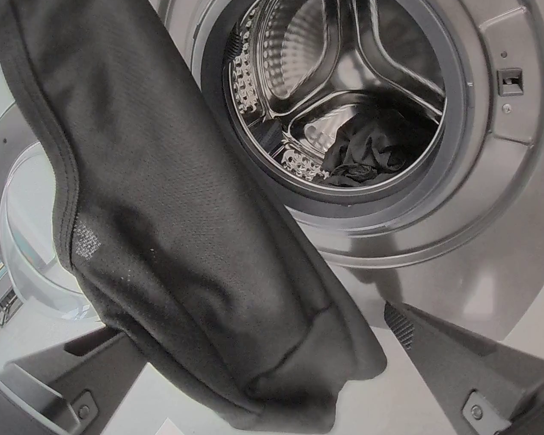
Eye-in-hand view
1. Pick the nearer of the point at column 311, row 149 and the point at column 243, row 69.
Pretty sure it's the point at column 243, row 69.
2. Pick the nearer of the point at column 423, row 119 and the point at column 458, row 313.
Pretty sure it's the point at column 458, row 313.
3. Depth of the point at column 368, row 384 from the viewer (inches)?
Roughly 13.9 inches from the viewpoint.
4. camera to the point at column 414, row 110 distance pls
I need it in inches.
Maybe 14.0 inches.
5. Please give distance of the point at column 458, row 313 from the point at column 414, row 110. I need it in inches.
About 14.7 inches, straight-line.
